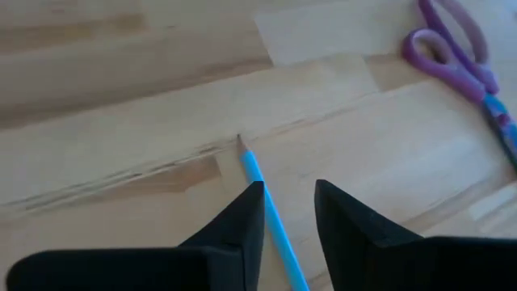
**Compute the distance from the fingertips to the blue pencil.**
~4.1 centimeters

